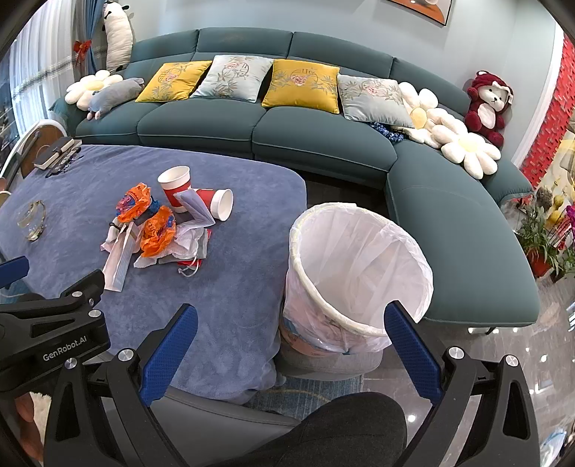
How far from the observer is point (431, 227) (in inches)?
25.76

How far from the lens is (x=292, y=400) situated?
600mm

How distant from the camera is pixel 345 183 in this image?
4.659 feet

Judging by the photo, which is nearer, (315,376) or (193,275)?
(193,275)

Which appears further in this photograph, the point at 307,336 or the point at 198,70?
the point at 198,70

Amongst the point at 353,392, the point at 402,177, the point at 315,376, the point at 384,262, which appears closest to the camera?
the point at 384,262

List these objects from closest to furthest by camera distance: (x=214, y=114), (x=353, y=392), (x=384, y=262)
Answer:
(x=384, y=262), (x=353, y=392), (x=214, y=114)

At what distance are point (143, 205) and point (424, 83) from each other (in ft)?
5.91

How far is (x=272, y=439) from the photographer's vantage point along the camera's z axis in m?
0.21

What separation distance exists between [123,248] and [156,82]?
1.43 metres

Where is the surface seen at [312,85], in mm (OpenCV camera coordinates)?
(136, -855, 1125)

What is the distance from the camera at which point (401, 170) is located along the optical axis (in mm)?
929

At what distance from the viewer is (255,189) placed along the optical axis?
569 mm

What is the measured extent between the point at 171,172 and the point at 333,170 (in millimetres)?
830

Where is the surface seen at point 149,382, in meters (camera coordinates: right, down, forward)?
(-0.050, 0.053, 0.059)

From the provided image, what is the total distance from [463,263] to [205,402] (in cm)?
75.5

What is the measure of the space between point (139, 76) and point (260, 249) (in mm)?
1891

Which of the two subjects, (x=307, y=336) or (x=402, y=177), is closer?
(x=307, y=336)

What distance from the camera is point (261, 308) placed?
0.36m

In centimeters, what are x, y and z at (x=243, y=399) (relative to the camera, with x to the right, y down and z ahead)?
(-7.3, 26.7, 29.7)

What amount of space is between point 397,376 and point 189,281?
805mm

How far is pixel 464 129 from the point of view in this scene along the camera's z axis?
112.9 cm

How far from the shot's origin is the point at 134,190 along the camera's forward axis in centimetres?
42.1
